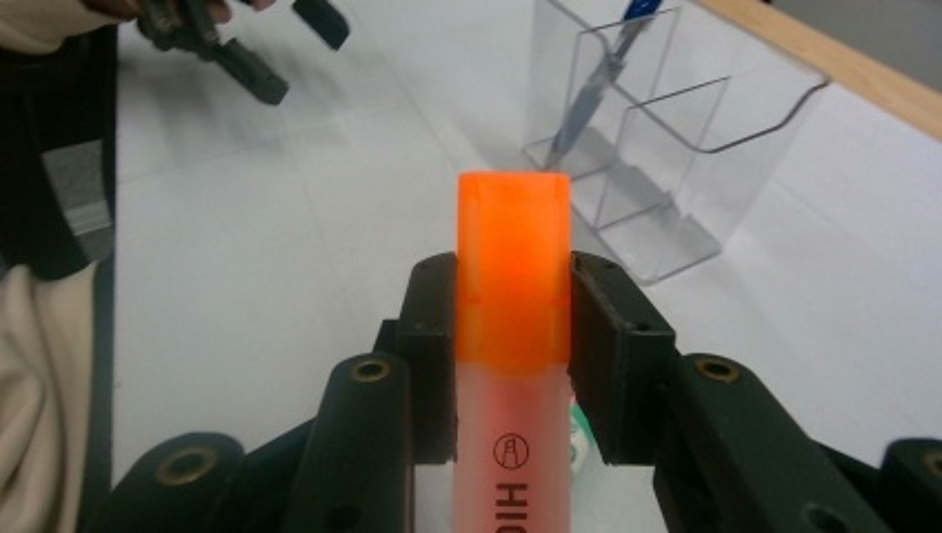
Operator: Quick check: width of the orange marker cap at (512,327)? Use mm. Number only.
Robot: 22
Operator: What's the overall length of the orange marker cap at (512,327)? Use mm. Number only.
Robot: 39
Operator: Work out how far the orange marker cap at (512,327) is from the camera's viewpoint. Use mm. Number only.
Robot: 95
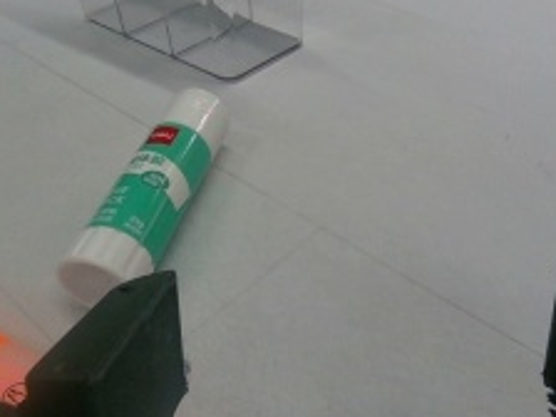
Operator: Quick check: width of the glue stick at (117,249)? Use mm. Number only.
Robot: 22
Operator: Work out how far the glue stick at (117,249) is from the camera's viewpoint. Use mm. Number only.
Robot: 158
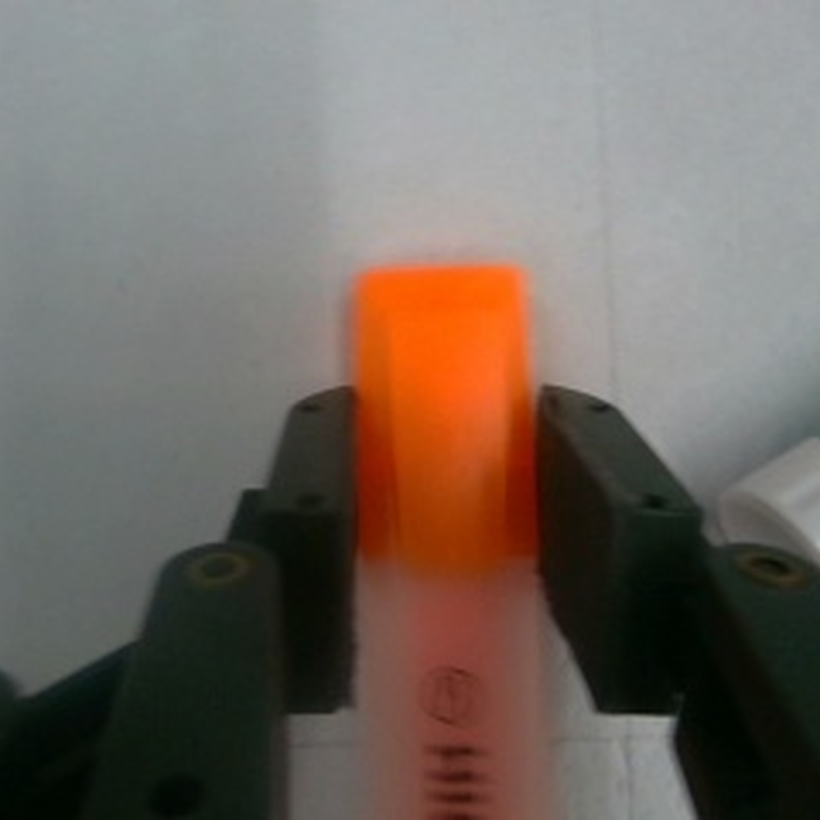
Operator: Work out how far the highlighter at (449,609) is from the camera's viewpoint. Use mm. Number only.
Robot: 91
